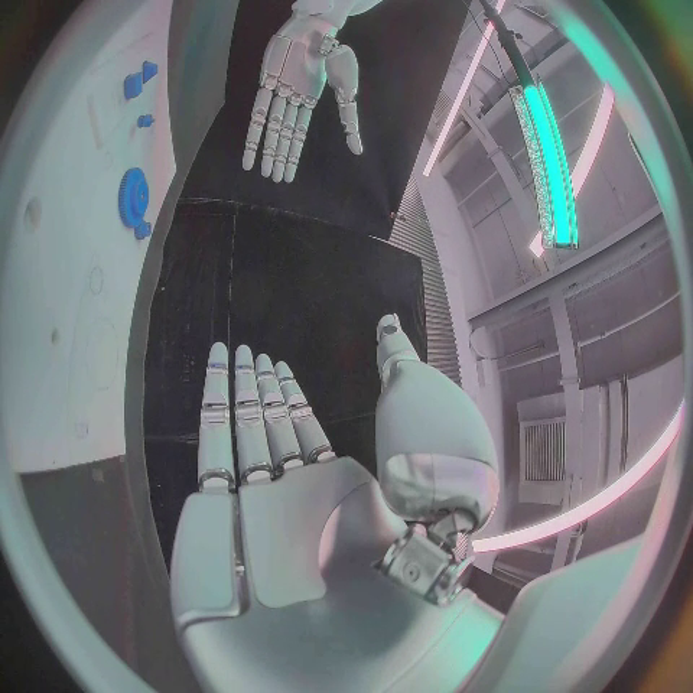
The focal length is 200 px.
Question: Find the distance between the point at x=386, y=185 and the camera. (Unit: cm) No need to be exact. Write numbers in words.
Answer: One hundred six centimetres.

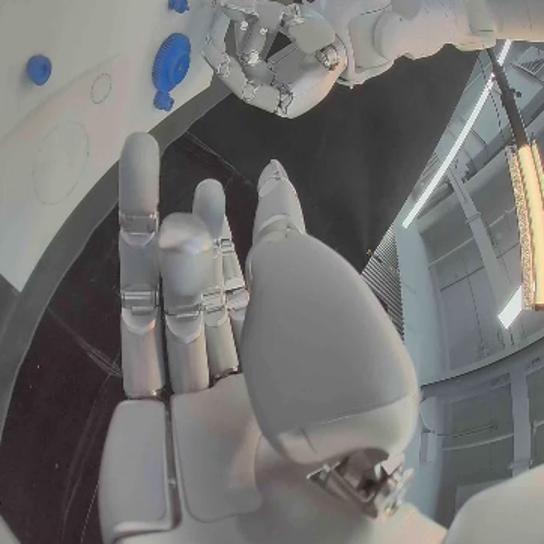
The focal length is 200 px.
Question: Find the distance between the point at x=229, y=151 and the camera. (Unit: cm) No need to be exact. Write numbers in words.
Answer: Ninety-three centimetres.

